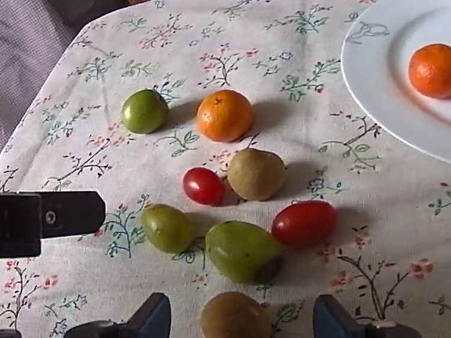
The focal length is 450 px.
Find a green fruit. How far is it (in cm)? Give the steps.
Position in the image: (145, 110)
Edge pixels: (121, 111), (169, 111)
Apparent size = 169 - 121 = 48 px
True size ≈ 3.3 cm
Depth = focal length × true size / apparent size = 450 × 3.3 / 48 = 30.9 cm
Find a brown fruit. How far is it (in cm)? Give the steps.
Position in the image: (256, 174)
Edge pixels: (227, 174), (286, 174)
Apparent size = 286 - 227 = 59 px
True size ≈ 3.1 cm
Depth = focal length × true size / apparent size = 450 × 3.1 / 59 = 23.6 cm
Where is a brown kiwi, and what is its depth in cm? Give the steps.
Position in the image: (235, 322)
Edge pixels: (199, 324), (272, 324)
Apparent size = 272 - 199 = 73 px
True size ≈ 2.9 cm
Depth = focal length × true size / apparent size = 450 × 2.9 / 73 = 17.9 cm
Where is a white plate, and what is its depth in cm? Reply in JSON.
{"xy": [378, 59], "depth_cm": 26.4}
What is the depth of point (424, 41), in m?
0.272
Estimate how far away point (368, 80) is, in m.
0.252
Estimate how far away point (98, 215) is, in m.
0.198
